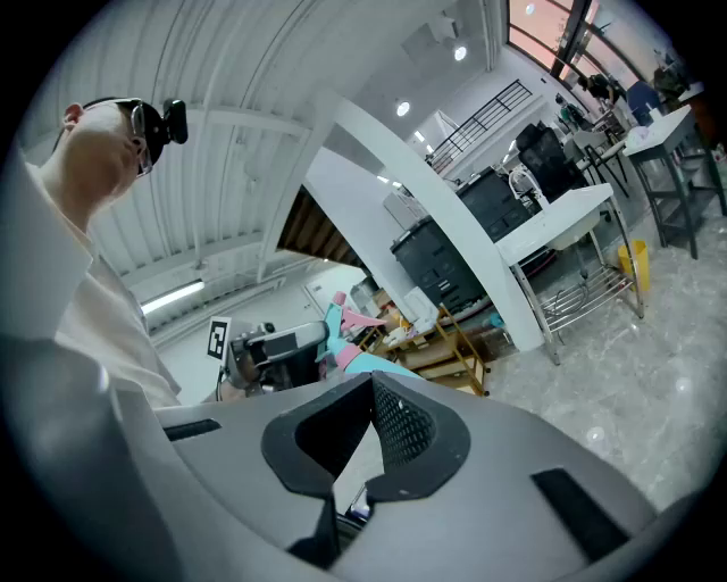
lens-to-point 392,317 distance ... 1.8 m
the bottle seen at 361,358 depth value ... 0.2 m
the bottle seen at 361,358 → point 485,198 length ... 1.6 m
closer to viewer point 326,204 vs point 245,255 ... point 326,204
